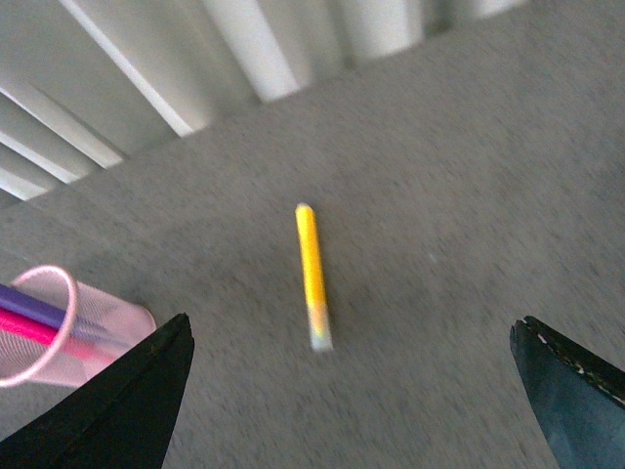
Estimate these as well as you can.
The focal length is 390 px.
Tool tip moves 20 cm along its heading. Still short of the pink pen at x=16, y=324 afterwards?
No

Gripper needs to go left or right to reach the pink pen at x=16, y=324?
Left

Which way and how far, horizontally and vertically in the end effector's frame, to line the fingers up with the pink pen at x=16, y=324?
Left: 22.2 cm / down: 12.3 cm

